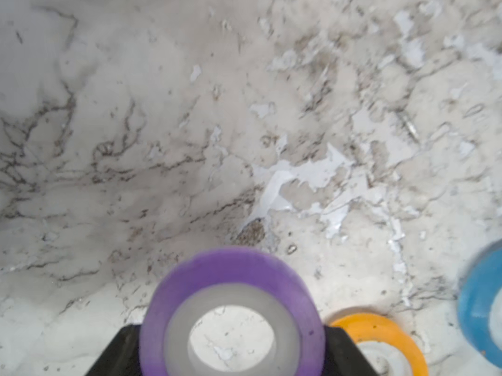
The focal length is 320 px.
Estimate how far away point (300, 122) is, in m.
0.13
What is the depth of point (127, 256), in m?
0.14
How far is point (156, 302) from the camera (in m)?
0.08
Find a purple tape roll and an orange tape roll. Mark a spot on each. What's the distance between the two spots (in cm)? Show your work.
Purple tape roll: at (221, 270), depth ≈ 7.7 cm
Orange tape roll: at (378, 336), depth ≈ 13.8 cm
Offset across the image ≈ 8.1 cm
Depth offset = 13.8 − 7.7 = 6.1 cm
Distance = √(offset across the image² + depth offset²) = √(8.1² + 6.1²) = 10.1 cm
